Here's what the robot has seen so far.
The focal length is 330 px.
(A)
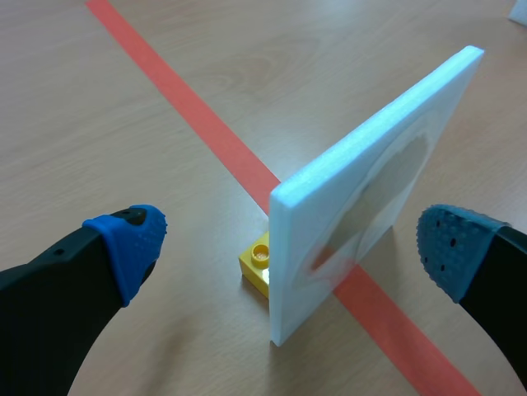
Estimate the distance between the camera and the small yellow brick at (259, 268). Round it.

roughly 0.14 m

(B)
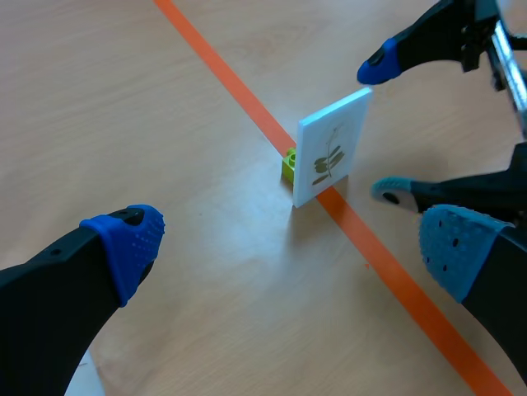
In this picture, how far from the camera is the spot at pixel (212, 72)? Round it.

roughly 0.34 m

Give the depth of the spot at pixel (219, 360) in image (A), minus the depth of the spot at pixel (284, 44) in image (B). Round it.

-0.22 m

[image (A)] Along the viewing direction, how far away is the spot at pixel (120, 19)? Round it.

roughly 0.27 m

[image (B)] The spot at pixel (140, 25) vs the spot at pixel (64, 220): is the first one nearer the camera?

no

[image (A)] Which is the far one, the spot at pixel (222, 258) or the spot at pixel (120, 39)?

the spot at pixel (120, 39)

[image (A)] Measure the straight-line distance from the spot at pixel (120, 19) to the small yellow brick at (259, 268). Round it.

roughly 0.26 m

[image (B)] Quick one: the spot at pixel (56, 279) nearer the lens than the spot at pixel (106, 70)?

yes

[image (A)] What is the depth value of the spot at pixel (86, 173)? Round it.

roughly 0.19 m

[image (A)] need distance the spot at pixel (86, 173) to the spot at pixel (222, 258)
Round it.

roughly 0.10 m

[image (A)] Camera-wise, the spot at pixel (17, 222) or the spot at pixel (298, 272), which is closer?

the spot at pixel (298, 272)

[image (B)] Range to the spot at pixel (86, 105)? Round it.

roughly 0.32 m

